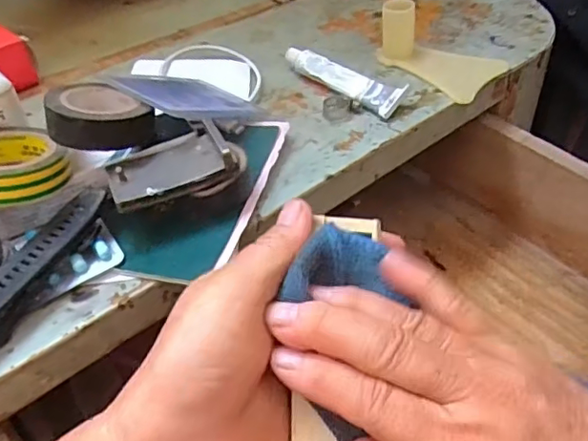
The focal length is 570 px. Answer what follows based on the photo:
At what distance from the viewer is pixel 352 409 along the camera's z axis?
8.21 inches

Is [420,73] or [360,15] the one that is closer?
[420,73]

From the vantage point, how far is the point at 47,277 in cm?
28.4

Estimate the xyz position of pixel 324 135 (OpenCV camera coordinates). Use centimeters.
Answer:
(2.0, -5.7, 38.0)

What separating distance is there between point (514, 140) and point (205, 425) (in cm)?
32.7

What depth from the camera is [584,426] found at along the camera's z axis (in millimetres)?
208

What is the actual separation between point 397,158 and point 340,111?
0.052m

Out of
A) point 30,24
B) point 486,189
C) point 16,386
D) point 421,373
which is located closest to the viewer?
point 421,373

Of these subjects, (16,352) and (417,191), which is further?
(417,191)

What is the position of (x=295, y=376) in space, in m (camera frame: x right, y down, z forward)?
(0.001, 0.060, 0.221)

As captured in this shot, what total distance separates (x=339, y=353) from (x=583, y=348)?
0.873 ft

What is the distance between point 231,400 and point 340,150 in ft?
0.637

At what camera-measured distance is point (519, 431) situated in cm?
19.7

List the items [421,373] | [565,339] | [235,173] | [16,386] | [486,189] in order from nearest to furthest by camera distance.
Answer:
[421,373], [16,386], [235,173], [565,339], [486,189]

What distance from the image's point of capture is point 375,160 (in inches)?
14.42

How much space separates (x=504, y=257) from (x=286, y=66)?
0.762ft

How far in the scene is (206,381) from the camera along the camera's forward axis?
0.692 feet

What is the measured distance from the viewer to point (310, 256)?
0.238m

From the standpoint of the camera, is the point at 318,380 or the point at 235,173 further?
the point at 235,173

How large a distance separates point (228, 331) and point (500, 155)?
0.312 metres

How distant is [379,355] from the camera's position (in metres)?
0.210

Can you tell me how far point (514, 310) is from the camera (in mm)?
423

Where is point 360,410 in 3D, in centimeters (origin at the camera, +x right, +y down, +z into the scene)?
(2.4, 7.0, 20.8)
